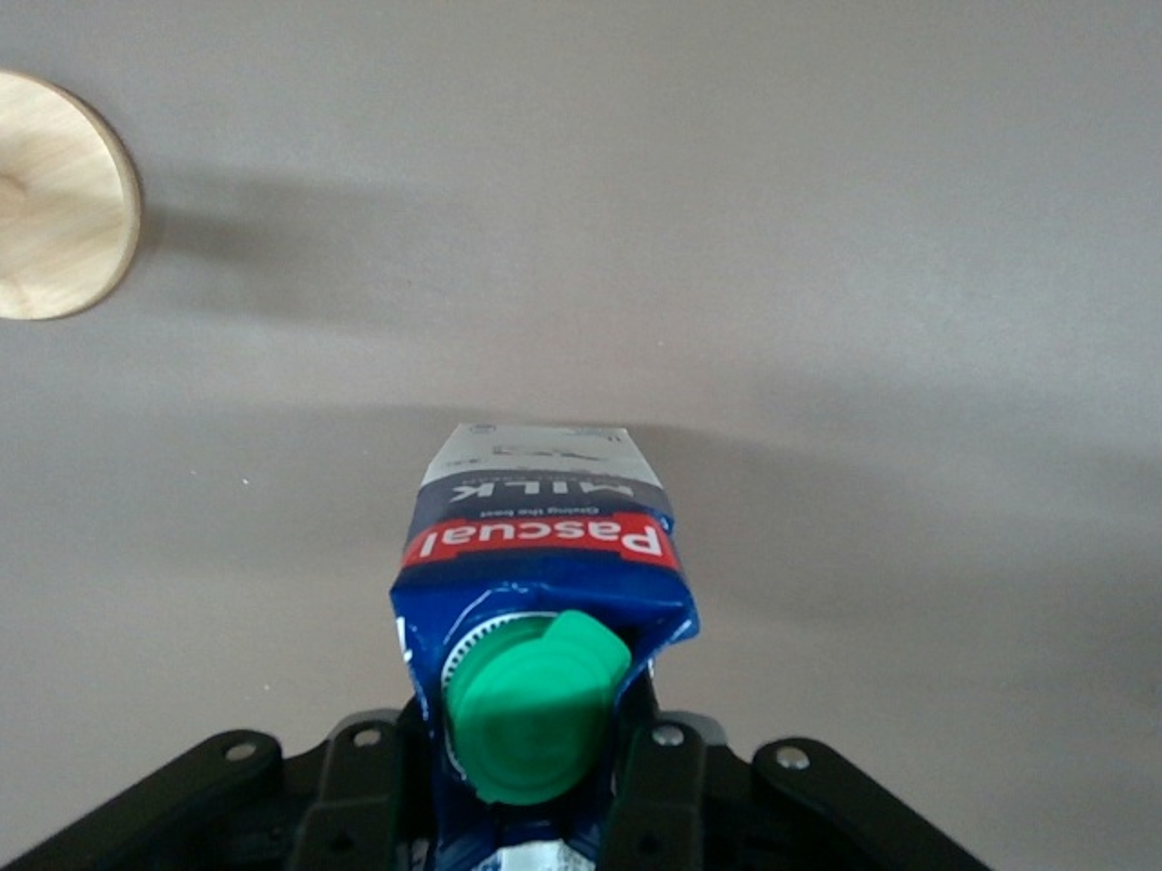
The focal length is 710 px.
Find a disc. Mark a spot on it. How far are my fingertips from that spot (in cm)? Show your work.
Where the fingertips would meet: at (542, 709), depth ≈ 16.4 cm
Disc: at (57, 218), depth ≈ 36.7 cm
Ahead = object depth − fingertip depth = 36.7 − 16.4 = 20.3 cm
Right of the fingertips ≈ -26.8 cm
Down from the fingertips ≈ -18.1 cm
Distance = √(ahead² + right² + down²) = √(20.3² + (-26.8)² + (-18.1)²) = 38.2 cm
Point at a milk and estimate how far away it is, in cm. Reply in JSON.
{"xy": [545, 543], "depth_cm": 14.7}
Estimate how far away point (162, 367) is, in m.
0.39
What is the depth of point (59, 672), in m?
0.42
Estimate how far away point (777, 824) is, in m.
0.10
